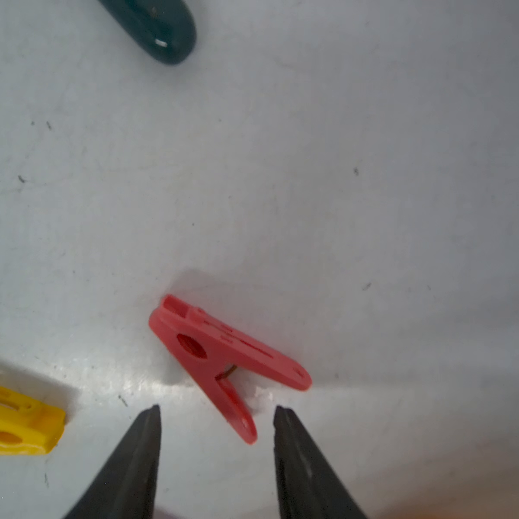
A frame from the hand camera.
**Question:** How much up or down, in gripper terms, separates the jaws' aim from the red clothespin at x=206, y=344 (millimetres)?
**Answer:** Up: 25 millimetres.

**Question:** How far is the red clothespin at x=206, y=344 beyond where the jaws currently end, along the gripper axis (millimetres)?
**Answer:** About 8 millimetres.

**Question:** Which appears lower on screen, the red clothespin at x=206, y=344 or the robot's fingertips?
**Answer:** The robot's fingertips.

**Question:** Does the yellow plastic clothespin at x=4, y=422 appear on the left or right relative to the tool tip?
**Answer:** Left.

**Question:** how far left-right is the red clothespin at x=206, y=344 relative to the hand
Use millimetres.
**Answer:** Left: 5 millimetres.

